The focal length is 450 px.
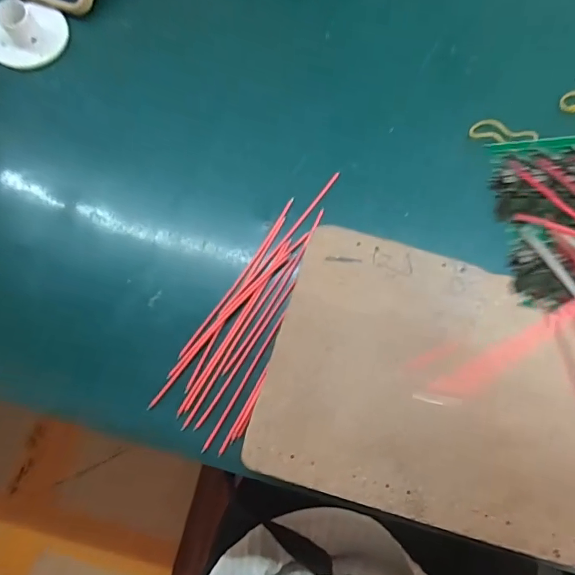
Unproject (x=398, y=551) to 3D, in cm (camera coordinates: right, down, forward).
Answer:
(10.5, 24.9, 39.6)

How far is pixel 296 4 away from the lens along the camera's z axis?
1.421 ft

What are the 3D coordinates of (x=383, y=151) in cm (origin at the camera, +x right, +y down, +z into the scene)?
(7.9, -10.8, 37.2)

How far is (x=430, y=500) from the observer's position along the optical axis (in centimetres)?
25.1

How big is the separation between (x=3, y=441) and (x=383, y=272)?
64.9cm

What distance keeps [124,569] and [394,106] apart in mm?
803

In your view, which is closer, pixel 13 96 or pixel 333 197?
pixel 333 197

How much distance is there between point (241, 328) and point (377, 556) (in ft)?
0.846

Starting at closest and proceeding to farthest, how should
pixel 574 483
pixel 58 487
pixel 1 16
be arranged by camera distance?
pixel 574 483 < pixel 1 16 < pixel 58 487

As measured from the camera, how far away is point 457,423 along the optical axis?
26.5 cm

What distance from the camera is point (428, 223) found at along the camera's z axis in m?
0.342

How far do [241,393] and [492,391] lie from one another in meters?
0.168

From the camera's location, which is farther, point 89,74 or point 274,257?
point 89,74

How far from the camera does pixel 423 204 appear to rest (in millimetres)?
349

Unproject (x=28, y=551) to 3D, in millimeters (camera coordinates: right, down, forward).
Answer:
(-374, 388, 680)

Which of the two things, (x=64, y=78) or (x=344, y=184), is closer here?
(x=344, y=184)

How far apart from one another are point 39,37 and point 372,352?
1.273ft

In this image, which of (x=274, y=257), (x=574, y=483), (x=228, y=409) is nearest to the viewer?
(x=574, y=483)

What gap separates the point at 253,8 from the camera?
436 millimetres

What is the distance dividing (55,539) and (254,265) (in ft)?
2.037

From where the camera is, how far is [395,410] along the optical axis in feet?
0.898

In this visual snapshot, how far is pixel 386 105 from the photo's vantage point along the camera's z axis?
385 millimetres

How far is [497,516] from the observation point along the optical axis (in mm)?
242
